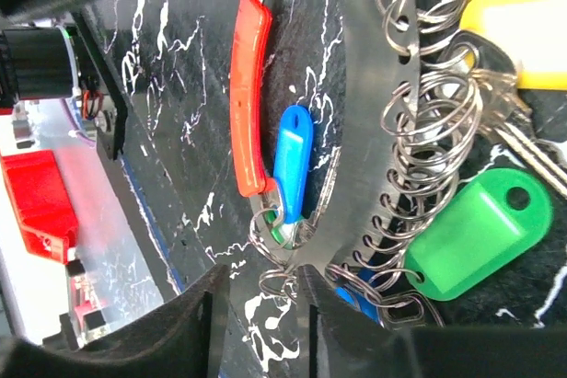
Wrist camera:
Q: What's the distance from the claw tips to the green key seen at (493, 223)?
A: I estimate 8.0cm.
